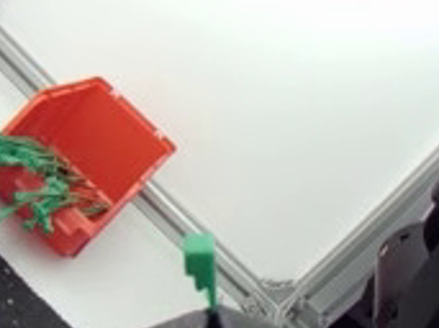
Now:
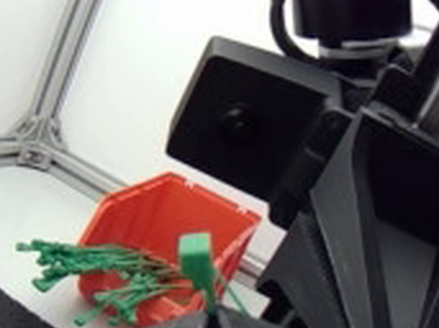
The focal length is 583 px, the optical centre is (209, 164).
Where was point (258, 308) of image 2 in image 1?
[145, 233]
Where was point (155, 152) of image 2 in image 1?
[83, 50]
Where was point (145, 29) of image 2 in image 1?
out of view
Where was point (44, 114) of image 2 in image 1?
out of view
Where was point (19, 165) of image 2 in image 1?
out of view
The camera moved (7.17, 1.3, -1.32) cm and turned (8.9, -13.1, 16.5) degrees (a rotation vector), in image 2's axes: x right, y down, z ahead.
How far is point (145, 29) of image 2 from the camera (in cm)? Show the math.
Same point in image 1: out of view, so can't triangulate
Depth by eye ≈ 90.4 cm
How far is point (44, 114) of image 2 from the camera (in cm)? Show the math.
Same point in image 1: out of view, so can't triangulate
Depth by eye ≈ 95.3 cm
